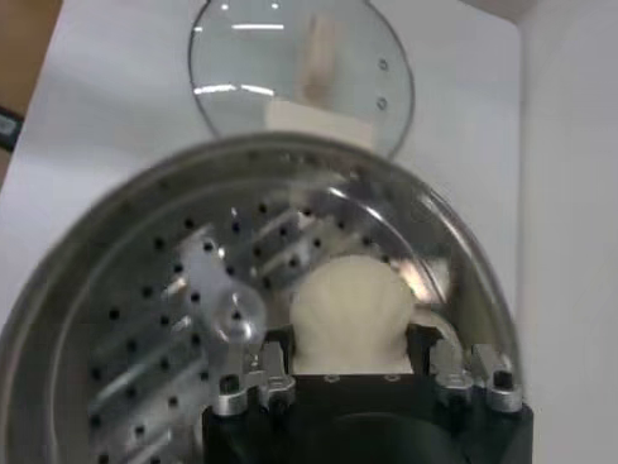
(1) What's the depth of point <488, 67> in this frame? Tell me briefly.
Solution: It's 23.6 in away.
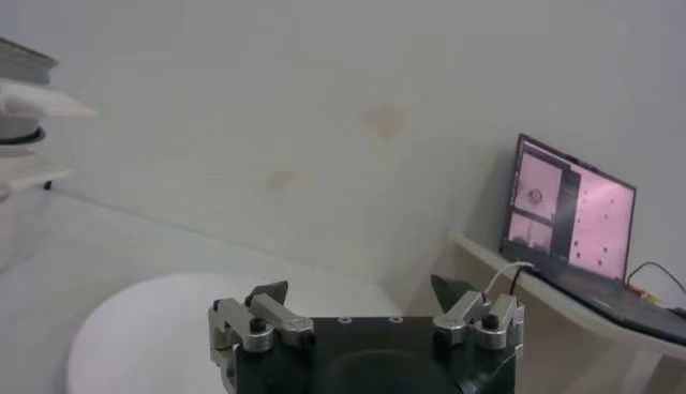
(2) What's the depth of point <397, 108> in this frame? Tell me briefly.
Solution: It's 27.2 in away.
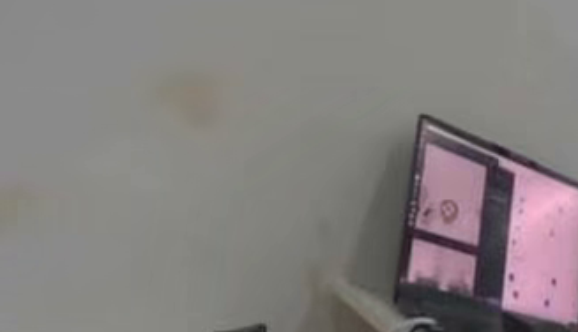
(3) What's the depth of point <195, 309> in this frame? Tell me briefly.
Solution: It's 28.4 in away.
